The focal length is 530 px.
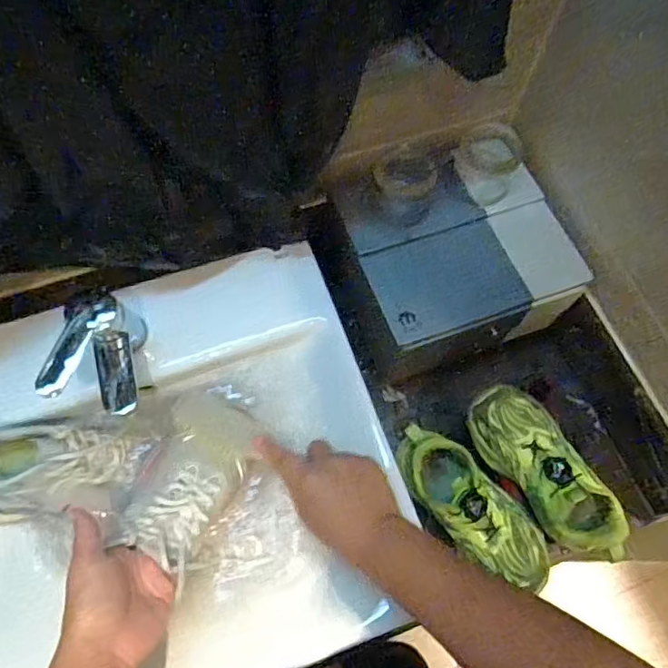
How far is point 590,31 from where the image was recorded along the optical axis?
52.5cm

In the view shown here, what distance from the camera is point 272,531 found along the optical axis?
53.6 cm

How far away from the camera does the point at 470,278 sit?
0.609m

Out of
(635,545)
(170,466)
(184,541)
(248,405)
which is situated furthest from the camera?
(635,545)

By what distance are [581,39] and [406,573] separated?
54.0 centimetres

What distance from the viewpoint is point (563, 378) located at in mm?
710

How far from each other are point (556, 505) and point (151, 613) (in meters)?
0.401

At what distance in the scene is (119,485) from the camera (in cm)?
55.5

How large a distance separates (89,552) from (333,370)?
287 millimetres

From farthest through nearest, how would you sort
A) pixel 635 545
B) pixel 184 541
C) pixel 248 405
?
pixel 635 545, pixel 248 405, pixel 184 541

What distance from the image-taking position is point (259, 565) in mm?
523

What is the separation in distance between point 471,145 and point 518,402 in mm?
309

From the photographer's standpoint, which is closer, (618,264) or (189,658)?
(189,658)

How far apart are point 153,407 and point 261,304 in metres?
0.164

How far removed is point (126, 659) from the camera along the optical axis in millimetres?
379

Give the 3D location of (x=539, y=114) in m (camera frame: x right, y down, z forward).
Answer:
(0.237, -0.253, 0.609)

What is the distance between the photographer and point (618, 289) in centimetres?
59.7

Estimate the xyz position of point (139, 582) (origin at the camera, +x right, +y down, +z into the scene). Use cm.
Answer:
(-16.0, 20.4, 43.3)

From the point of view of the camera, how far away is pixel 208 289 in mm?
612

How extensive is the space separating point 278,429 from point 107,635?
25.1 cm

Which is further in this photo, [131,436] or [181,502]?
[131,436]

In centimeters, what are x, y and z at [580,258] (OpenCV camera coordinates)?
(29.1, -8.9, 62.4)

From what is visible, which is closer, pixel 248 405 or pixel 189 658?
pixel 189 658
